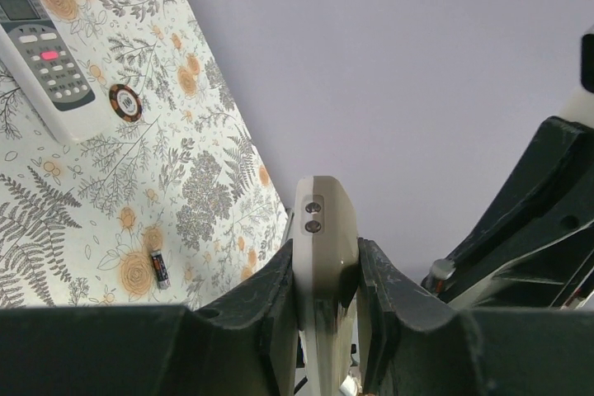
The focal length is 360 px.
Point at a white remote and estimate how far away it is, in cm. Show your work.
Location: (75, 113)
Opposite edges: (18, 83), (67, 50)
Size in the image = sqrt((67 - 18)**2 + (83 - 50)**2) = 59 px
Actual size ~ 4.9 cm
Depth = focal length * actual size / size in the image = 360 * 4.9 / 59 = 29.9 cm
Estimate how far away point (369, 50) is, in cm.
58.9
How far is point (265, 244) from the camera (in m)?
0.644
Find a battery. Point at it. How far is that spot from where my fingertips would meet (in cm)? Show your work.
Where the fingertips would meet: pixel (333, 246), depth ~ 14.9 cm
Battery: pixel (157, 261), depth ~ 37.2 cm
Ahead = object depth - fingertip depth = 37.2 - 14.9 = 22.3 cm
Right of the fingertips ~ -18.8 cm
Down from the fingertips ~ 4.5 cm
Distance = sqrt(ahead**2 + right**2 + down**2) = sqrt(22.3**2 + (-18.8)**2 + 4.5**2) = 29.5 cm
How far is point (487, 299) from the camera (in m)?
0.198
